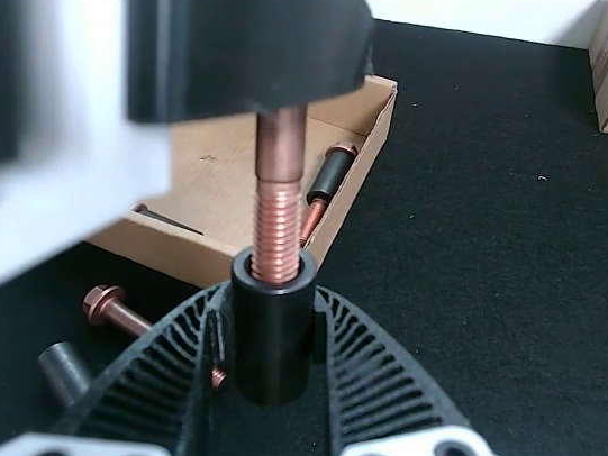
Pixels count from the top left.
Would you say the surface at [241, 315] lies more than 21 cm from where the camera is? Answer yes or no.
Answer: No.
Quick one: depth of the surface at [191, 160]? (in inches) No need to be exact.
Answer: 13 in.
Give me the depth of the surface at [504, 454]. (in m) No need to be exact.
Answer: 0.21 m.
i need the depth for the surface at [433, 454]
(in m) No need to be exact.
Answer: 0.08 m.
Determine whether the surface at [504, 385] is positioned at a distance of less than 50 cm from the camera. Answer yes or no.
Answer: Yes.
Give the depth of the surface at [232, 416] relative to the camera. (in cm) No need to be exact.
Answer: 22 cm.
